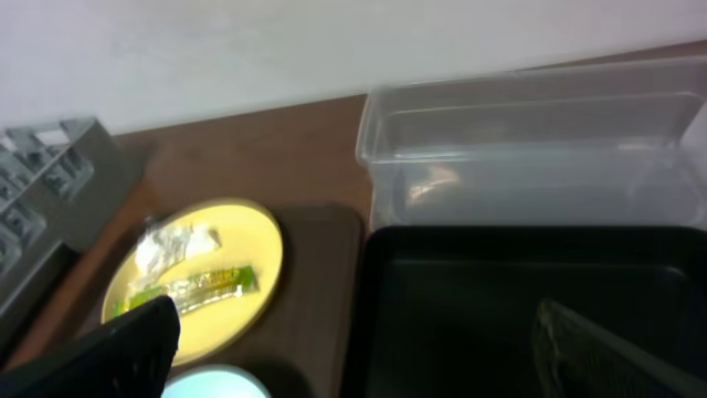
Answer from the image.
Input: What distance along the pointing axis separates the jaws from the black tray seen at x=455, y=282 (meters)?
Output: Something like 0.186m.
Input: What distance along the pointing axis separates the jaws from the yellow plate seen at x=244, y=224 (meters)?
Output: Something like 0.283m.
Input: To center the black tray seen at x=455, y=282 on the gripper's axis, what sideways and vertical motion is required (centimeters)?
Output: Move the gripper 9.2cm right and 12.9cm down.
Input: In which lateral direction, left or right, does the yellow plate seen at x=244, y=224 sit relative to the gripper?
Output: Left.
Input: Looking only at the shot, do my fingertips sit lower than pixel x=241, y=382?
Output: No.
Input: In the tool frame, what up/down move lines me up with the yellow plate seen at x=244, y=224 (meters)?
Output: The gripper should go 0.125m down.
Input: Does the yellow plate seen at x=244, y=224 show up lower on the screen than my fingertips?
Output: No.
